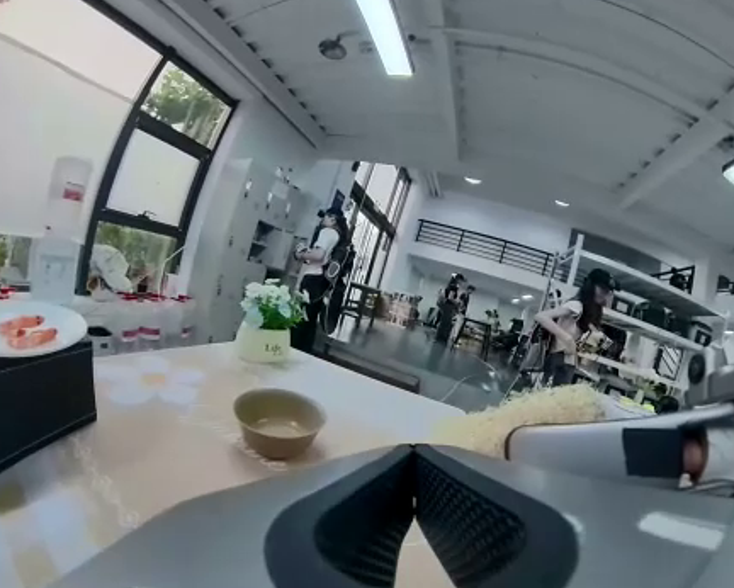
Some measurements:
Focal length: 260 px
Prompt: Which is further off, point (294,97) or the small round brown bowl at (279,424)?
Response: Point (294,97).

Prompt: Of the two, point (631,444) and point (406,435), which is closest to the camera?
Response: Point (631,444).

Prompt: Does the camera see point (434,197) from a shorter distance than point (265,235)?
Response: No.

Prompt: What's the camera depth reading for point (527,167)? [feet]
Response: Roughly 7.8 ft.

